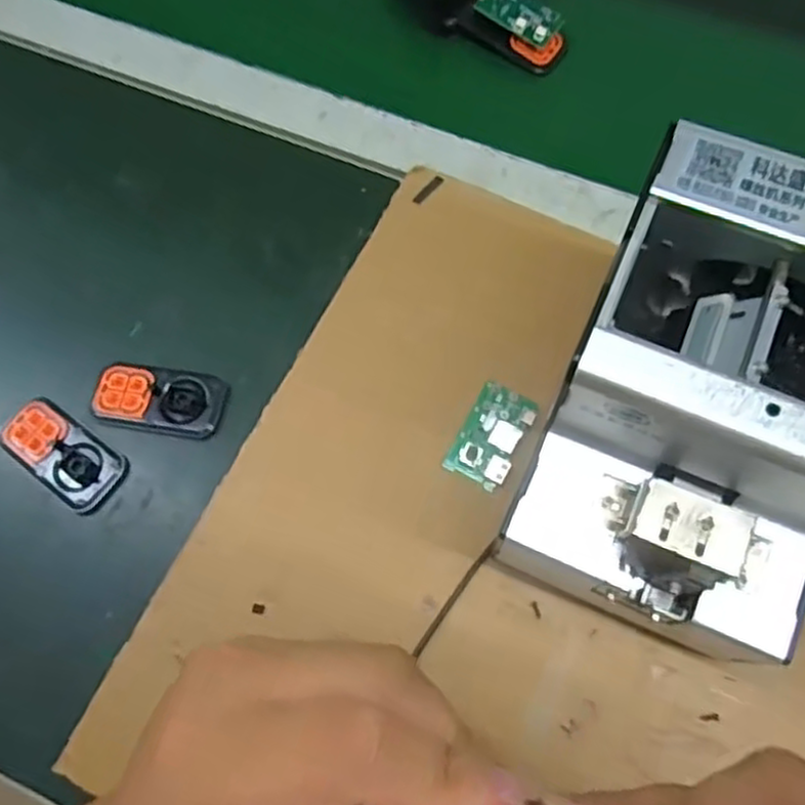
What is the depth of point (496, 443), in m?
0.400
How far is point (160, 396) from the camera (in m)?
0.425
